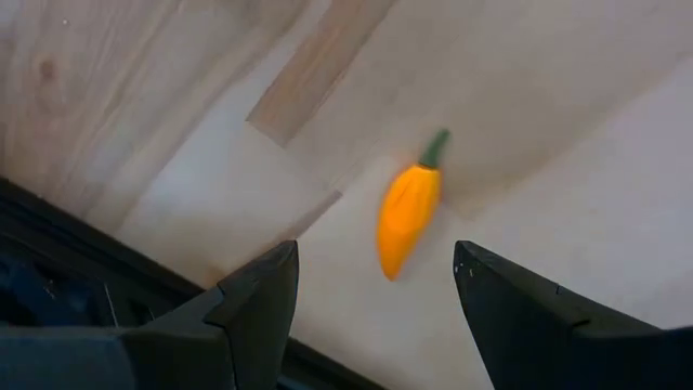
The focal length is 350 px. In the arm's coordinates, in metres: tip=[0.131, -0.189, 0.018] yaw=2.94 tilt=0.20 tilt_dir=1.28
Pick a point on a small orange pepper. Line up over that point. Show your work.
Small orange pepper: pixel (409, 215)
Spot straight below the gripper: (377, 210)
Offset right in the picture ≈ 0.012 m
Offset up in the picture ≈ 0.001 m
Picture right, in the arm's axes = (cos(yaw), sin(yaw)) = (cos(2.94), sin(2.94)) = (-0.980, 0.200)
Picture up, in the arm's axes = (-sin(yaw), cos(yaw)) = (-0.200, -0.980)
Move = offset right × picture right + offset up × picture up = 0.012 × (-0.980, 0.200) + 0.001 × (-0.200, -0.980) = (-0.012, 0.001) m
New position = tip + move = (0.131, -0.189) + (-0.012, 0.001) = (0.119, -0.188) m
Distance to move = √((-0.012)² + 0.001²) = 0.012 m
Lined up before moving (within 0.02 m)? 0.012 < 0.02, so yes
